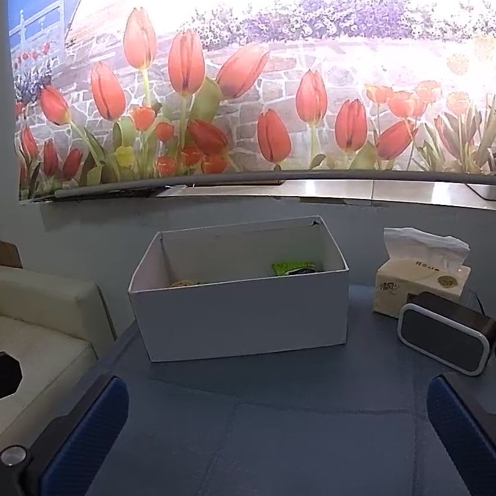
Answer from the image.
<question>If the wrist camera were aimed at the tulip-print blind seen at (199, 20), which way should it pan to aim at the cream tissue pack seen at (423, 260), right or left?</question>
<answer>right</answer>
<question>To stack the cream tissue pack seen at (423, 260) on top of the tulip-print blind seen at (199, 20), which way across the picture must the cream tissue pack seen at (423, 260) be moved, left or right?</question>
<answer>left</answer>
<question>With a dark bar growing down from the image's top, would the cream tissue pack seen at (423, 260) stay uncovered longer than the tulip-print blind seen at (199, 20)?</question>
<answer>yes</answer>
